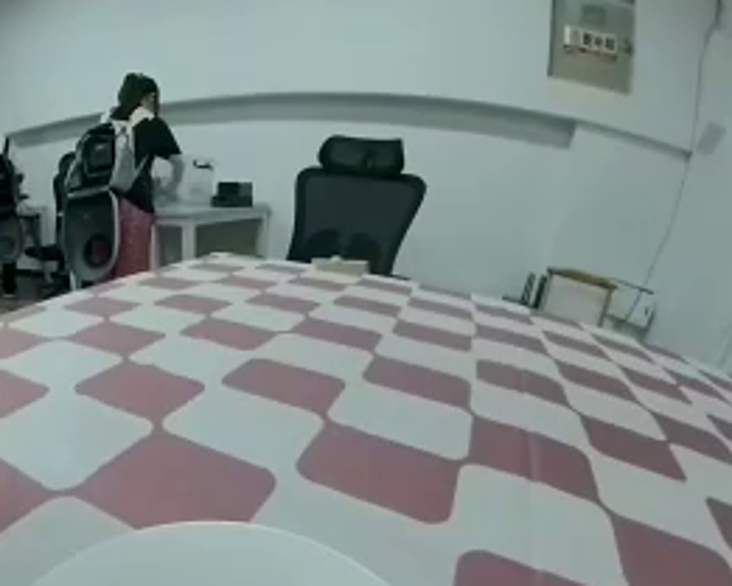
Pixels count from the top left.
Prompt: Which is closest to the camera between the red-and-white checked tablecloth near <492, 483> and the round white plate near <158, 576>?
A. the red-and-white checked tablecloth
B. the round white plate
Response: B

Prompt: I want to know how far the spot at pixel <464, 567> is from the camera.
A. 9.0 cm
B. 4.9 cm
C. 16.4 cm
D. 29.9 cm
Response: C

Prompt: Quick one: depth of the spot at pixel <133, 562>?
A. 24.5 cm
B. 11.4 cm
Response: B

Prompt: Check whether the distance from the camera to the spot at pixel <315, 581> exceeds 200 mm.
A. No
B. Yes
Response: A

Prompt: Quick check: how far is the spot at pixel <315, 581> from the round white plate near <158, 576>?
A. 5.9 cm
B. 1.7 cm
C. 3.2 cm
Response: A

